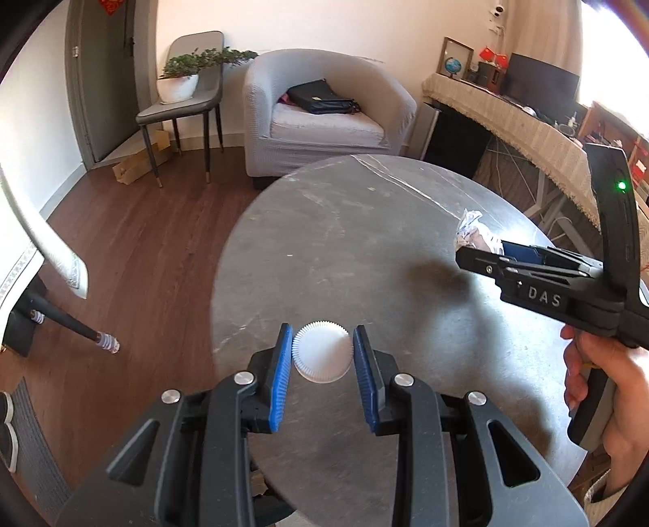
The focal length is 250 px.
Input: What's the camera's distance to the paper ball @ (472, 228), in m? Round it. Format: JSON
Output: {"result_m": 0.17}
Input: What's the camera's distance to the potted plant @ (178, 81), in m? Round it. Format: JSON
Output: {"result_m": 0.78}
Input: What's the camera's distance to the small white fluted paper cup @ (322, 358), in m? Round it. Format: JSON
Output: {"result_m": 0.11}
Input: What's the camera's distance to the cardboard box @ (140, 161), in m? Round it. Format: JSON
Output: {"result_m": 1.13}
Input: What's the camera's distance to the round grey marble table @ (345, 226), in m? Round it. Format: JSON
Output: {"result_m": 0.22}
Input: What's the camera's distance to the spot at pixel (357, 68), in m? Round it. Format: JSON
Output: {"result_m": 0.98}
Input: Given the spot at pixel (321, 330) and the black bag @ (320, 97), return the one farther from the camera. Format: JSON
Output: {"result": "black bag @ (320, 97)"}
